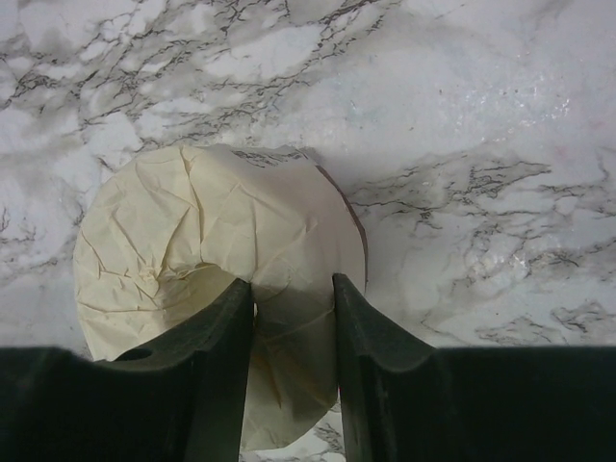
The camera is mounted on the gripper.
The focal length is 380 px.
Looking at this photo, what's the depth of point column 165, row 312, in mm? 141 millimeters
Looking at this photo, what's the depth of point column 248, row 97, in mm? 233 millimeters
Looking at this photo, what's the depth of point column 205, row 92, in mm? 240 millimeters
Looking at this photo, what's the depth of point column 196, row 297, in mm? 149 millimeters
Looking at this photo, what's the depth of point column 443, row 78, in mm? 202 millimeters
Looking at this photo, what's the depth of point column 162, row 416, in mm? 61 millimeters
